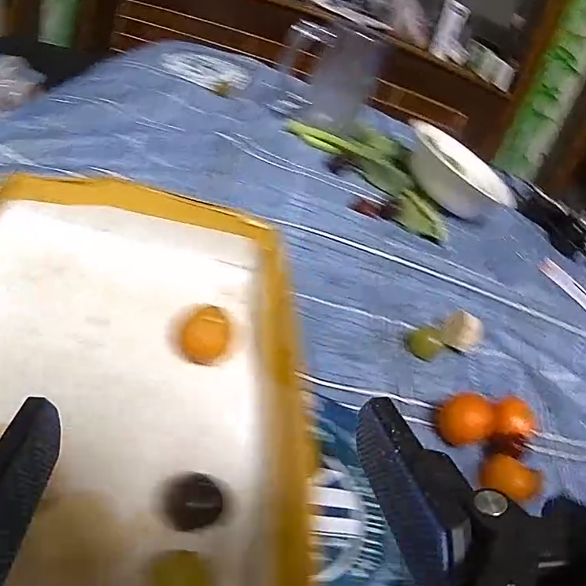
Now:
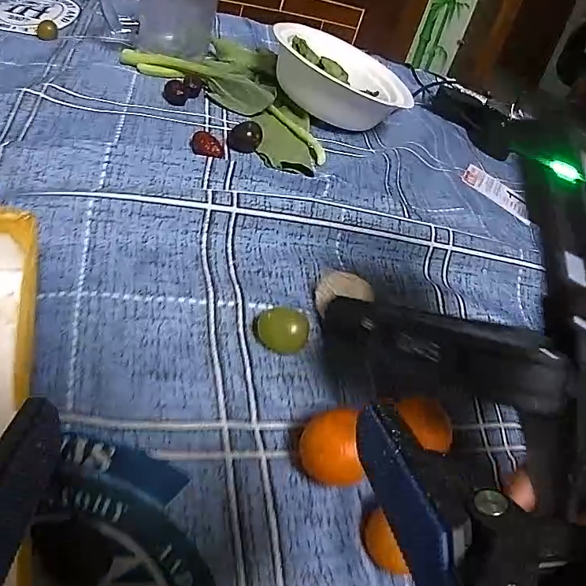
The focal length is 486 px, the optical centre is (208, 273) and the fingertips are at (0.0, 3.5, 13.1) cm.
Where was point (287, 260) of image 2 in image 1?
[425, 301]
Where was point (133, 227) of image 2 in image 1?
[322, 256]
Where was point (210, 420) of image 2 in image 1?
[381, 391]
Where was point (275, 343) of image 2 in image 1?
[419, 352]
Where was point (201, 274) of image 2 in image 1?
[370, 298]
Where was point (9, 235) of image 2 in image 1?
[253, 240]
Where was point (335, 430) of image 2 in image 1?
[466, 403]
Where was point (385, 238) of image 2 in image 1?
[490, 298]
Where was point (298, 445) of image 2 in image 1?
[436, 417]
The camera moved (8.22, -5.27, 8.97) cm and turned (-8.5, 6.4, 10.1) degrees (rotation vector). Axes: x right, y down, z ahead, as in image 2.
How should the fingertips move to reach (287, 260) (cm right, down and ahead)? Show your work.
In image 1: (425, 301)
Lens distortion: too large to triangulate
Estimated depth ≈ 28.9 cm
Right of the camera = (x − centre x) × depth ÷ focal length = (287 − 208) × 28.9 ÷ 486 = 4.7 cm
Down from the camera = (y − centre y) × depth ÷ focal length = (260 − 273) × 28.9 ÷ 486 = -0.8 cm
From the fingertips = (right, down, depth) − fingertips = (4.7, -0.8, 28.9) − (0.0, 3.5, 13.1) = (4.7, -4.3, 15.8) cm
Between the fingers? no
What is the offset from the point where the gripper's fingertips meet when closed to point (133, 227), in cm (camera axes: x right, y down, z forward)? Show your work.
In image 1: (322, 256)
Lens distortion: small
With the camera's turn undone = (322, 256) rotated by (8.5, -6.4, -10.1) degrees = (257, 169)
Parallax in x = 257 − 133 = 124 px
Pixels from centre = 257 − 208 = 49 px
Depth = (focal length × move right − pixels from centre × move ahead) ÷ parallax = (486 × 8.22 − 49 × 8.97) ÷ 124 = (3994.92 − 439.53) ÷ 124 = 3555.39 ÷ 124 = 28.7 cm
Right of the camera = (x − centre x) × depth ÷ focal length = (133 − 208) × 28.7 ÷ 486 = -4.4 cm
Down from the camera = (y − centre y) × depth ÷ focal length = (227 − 273) × 28.7 ÷ 486 = -2.7 cm
From the fingertips = (right, down, depth) − fingertips = (-4.4, -2.7, 28.7) − (0.0, 3.5, 13.1) = (-4.4, -6.2, 15.6) cm
Between the fingers? no
